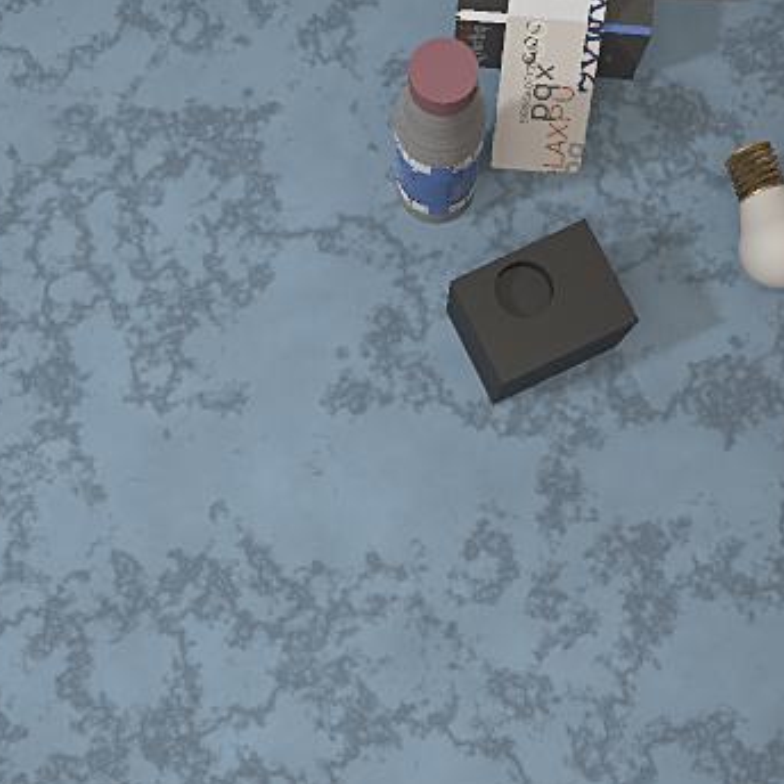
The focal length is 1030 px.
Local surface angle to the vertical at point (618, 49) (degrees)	0
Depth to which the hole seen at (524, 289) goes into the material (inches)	0.4
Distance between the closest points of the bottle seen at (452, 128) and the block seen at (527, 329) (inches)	1.7
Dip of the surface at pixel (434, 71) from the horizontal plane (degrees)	0
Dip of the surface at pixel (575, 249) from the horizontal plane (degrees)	0
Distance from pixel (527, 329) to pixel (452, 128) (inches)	4.0
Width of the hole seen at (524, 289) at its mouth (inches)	1.1
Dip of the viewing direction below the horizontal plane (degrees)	80
